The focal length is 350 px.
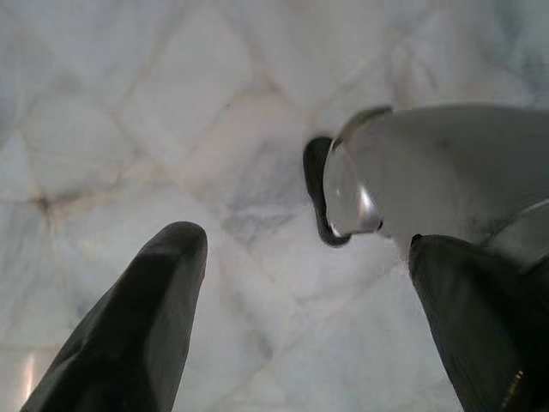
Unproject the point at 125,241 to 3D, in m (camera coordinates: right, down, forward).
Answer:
(-0.283, 0.070, 0.647)

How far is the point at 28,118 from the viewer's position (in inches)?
24.00

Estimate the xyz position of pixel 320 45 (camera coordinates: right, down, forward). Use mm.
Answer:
(69, -260, 570)

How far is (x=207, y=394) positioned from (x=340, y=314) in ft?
1.056

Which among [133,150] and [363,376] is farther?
[363,376]

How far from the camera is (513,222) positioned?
95mm

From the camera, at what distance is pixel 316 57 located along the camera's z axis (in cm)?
57.4

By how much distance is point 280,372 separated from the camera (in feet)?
2.293

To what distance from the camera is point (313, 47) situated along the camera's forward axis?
571 millimetres

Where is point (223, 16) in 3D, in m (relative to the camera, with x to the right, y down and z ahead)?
(-0.088, -0.303, 0.563)

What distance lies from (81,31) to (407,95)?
56.0 centimetres

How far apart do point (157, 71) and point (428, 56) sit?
45.4 cm

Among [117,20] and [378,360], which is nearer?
[117,20]

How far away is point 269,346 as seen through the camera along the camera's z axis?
0.687 meters

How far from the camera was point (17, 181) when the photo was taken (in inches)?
24.89

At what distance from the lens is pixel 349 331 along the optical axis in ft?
2.218

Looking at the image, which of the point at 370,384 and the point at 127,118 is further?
the point at 370,384

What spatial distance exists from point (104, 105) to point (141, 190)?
0.518ft

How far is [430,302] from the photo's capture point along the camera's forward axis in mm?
91

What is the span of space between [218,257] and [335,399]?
0.385m

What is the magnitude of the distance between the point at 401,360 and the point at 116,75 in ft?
2.430
